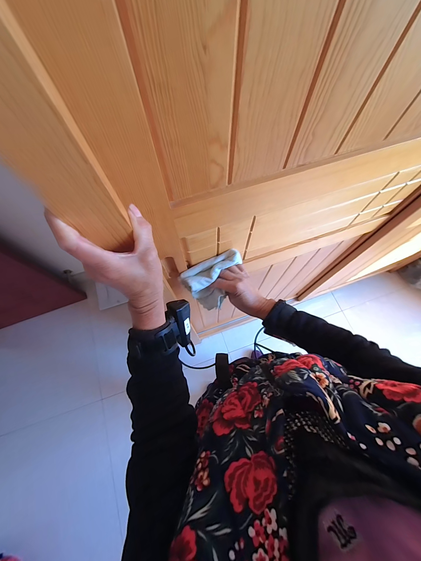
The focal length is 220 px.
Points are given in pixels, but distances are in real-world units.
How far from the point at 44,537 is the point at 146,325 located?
5.216 ft

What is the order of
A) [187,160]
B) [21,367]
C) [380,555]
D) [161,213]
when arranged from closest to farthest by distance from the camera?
[380,555], [187,160], [161,213], [21,367]

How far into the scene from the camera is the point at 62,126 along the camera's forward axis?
0.127m

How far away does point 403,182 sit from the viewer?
48.3cm

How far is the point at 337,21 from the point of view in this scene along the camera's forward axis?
0.182 m

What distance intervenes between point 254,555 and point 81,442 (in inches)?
63.22

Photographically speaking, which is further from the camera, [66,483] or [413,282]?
[413,282]

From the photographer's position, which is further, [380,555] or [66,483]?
[66,483]

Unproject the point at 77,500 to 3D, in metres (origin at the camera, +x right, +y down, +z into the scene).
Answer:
(-0.700, 1.160, 1.157)

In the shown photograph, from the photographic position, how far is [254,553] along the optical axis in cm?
14.5

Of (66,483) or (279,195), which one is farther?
(66,483)

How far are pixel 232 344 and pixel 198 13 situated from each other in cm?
140.1

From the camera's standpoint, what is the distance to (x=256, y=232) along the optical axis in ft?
1.499

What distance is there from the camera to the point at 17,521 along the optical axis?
3.489 ft

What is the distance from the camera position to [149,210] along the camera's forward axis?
29.2cm

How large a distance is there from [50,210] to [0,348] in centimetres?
172.6

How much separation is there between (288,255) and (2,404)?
175.7 cm

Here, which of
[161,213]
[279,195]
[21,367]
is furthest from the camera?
[21,367]

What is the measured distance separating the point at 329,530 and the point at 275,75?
1.200ft

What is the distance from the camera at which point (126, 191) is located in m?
0.252

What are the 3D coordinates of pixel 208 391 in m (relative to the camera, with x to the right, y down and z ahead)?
(-0.004, 0.233, 0.464)

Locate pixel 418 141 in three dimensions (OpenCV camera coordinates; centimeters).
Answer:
(33.2, -22.2, 35.1)

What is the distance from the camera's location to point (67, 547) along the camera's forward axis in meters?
1.056
